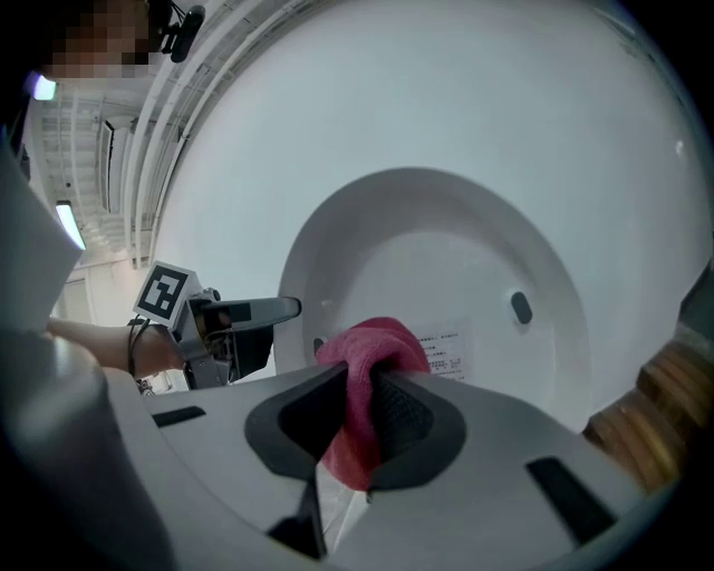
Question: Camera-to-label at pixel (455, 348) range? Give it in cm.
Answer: ~23.6 cm

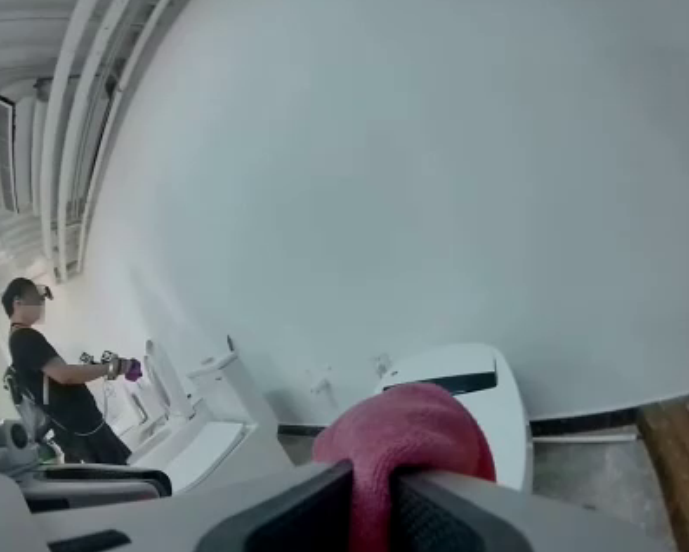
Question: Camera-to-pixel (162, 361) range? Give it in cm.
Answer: ~134.8 cm

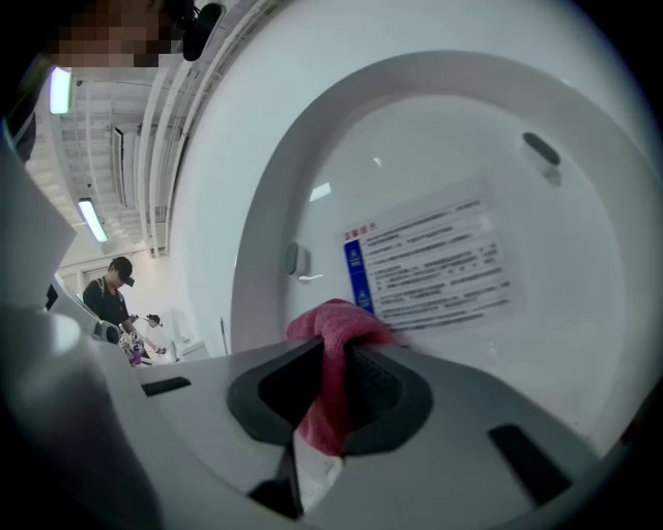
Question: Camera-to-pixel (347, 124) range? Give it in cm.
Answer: ~15.8 cm

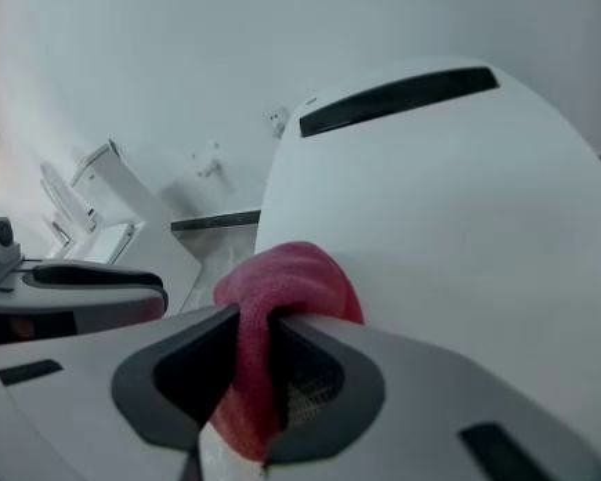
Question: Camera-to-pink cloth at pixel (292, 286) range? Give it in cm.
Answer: ~10.4 cm

